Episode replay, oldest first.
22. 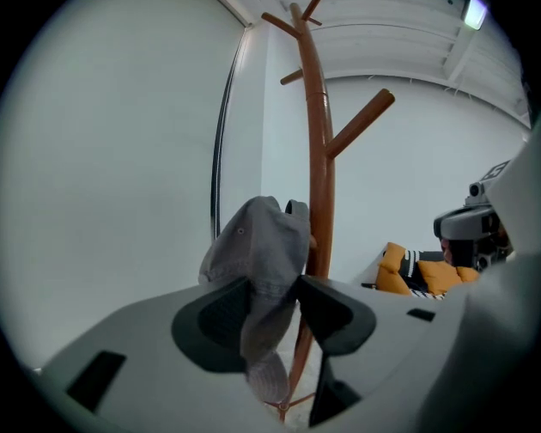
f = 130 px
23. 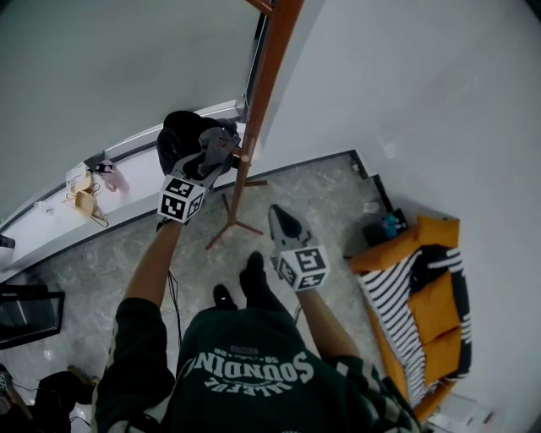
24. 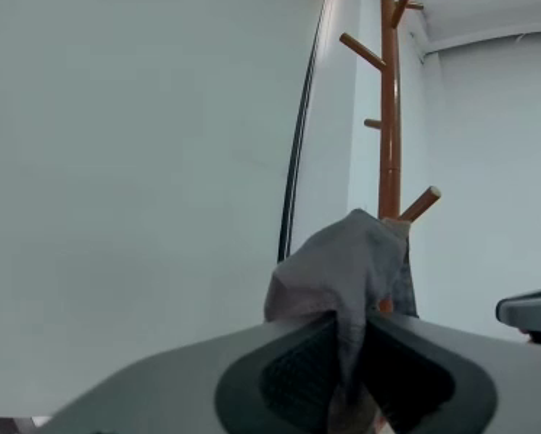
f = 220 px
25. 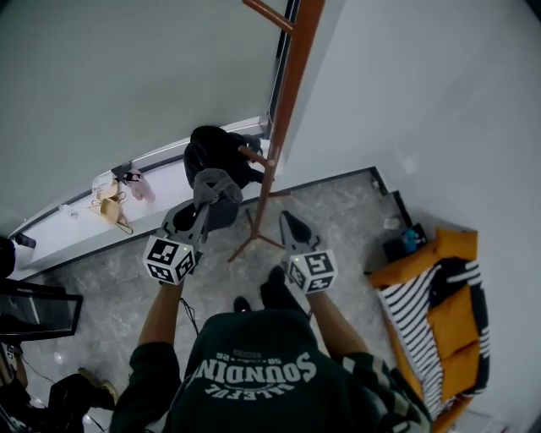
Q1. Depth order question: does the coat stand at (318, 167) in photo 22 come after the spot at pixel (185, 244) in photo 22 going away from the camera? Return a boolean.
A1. false

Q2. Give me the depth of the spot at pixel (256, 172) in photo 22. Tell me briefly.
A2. Roughly 47.9 centimeters from the viewpoint.

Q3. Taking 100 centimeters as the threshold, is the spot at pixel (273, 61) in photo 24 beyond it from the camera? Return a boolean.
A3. false

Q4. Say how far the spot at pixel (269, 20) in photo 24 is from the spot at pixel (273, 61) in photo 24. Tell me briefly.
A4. Roughly 17.2 centimeters.

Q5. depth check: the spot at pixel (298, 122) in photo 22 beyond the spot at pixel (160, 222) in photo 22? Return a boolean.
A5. true

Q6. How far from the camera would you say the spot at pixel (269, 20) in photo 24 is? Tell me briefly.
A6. Approximately 66.5 centimeters.

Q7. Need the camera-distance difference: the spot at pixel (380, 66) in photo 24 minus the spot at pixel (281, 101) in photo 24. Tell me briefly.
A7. Close to -45.9 centimeters.

